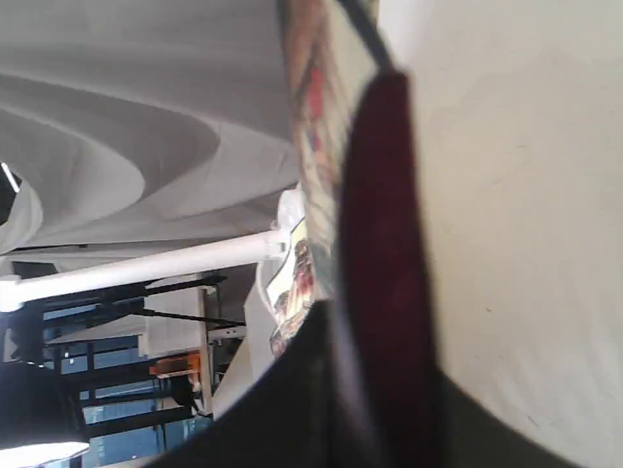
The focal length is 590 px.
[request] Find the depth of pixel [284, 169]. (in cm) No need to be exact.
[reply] 245 cm from the camera.
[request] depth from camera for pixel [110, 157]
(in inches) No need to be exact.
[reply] About 87 in from the camera.
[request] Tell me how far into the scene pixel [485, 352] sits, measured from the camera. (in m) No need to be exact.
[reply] The camera is 0.33 m from pixel [485, 352].
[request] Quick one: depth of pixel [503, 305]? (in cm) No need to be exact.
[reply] 30 cm.
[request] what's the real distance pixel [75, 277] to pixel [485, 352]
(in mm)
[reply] Roughly 426 mm.
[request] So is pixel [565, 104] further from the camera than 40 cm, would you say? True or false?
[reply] False
